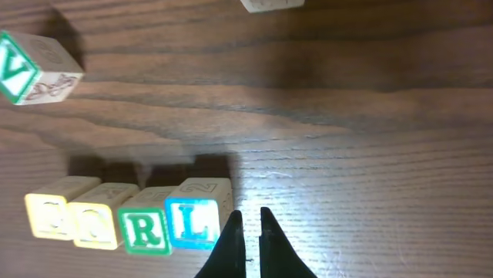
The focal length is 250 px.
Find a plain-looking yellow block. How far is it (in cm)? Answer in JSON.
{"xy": [93, 208], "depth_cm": 14.6}
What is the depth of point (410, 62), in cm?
12.5
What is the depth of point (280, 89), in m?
0.14
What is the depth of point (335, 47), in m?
0.13
